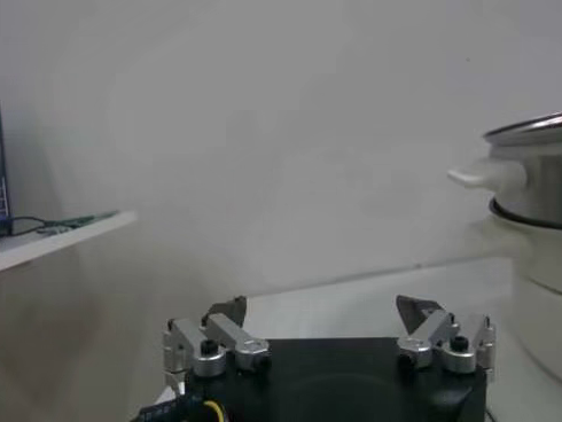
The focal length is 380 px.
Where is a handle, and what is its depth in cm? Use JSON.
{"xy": [497, 174], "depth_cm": 30.4}
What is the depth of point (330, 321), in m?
0.535
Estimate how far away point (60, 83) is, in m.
0.700
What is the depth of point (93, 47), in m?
0.678
